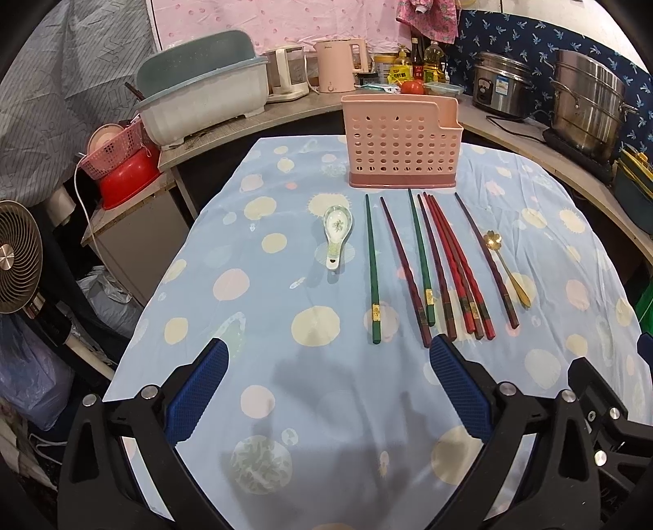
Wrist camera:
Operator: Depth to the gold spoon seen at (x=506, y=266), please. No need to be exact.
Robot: It's 10 inches away.
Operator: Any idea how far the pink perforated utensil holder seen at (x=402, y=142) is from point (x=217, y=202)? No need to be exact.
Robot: Somewhere around 13 inches.
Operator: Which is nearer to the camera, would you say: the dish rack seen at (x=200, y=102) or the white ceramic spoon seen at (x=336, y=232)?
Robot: the white ceramic spoon
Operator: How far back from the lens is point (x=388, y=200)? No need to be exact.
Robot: Estimated at 14 inches.
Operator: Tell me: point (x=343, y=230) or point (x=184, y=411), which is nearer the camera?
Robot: Closer: point (x=184, y=411)
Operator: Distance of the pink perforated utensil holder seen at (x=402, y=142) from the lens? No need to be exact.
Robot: The camera is 13 inches from the pink perforated utensil holder seen at (x=402, y=142).
